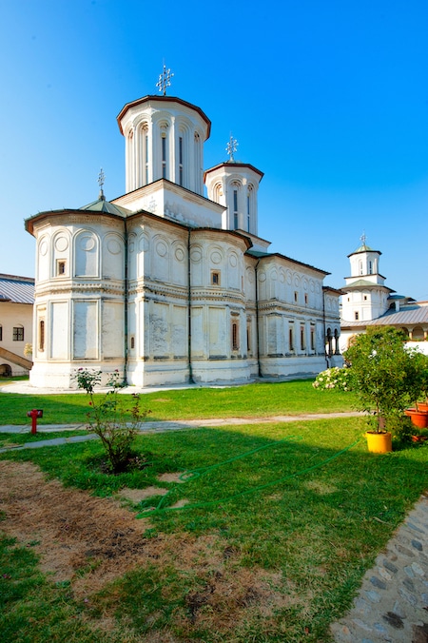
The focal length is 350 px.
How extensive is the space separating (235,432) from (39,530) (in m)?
4.66

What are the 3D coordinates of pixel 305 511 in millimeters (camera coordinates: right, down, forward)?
(1011, 2091, 3873)

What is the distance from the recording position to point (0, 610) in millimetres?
2482

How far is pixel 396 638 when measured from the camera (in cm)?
241

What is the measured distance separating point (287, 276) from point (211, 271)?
924 cm

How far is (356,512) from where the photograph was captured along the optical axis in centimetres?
386

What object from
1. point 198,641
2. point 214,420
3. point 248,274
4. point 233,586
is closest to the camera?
point 198,641

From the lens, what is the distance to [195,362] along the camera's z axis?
18.5 m

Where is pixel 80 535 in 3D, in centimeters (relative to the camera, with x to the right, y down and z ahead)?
(-133, 213, 351)

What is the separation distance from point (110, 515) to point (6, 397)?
1228cm

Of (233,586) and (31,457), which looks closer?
(233,586)

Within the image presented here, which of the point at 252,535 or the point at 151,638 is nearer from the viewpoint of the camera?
the point at 151,638

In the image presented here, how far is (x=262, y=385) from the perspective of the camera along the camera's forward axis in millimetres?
17828

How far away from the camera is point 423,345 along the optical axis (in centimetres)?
2791

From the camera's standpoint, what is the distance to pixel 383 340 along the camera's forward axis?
22.6 feet

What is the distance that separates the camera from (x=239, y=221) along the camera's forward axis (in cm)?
2770

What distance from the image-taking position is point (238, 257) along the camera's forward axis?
2064 centimetres

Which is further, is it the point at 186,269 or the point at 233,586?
the point at 186,269

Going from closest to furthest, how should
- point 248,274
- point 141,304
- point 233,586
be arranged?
point 233,586 < point 141,304 < point 248,274

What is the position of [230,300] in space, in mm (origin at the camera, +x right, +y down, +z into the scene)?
(926, -1190, 19547)

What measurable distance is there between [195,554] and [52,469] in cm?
309

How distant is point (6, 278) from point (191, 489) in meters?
30.5

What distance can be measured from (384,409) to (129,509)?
15.8 ft
